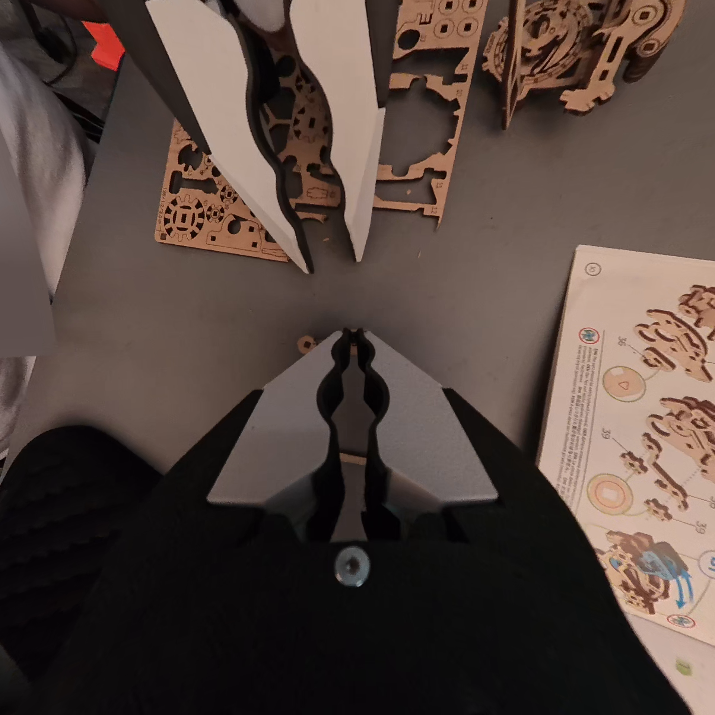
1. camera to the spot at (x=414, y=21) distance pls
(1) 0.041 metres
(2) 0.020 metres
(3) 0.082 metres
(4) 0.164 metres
(4)
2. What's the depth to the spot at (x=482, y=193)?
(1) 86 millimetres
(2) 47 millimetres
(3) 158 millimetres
(3)
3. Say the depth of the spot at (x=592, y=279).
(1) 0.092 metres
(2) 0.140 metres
(2)
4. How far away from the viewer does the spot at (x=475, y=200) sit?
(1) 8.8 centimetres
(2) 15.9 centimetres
(2)
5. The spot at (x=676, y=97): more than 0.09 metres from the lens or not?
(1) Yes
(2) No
(1)
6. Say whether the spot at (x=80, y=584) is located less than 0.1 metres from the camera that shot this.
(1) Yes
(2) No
(2)
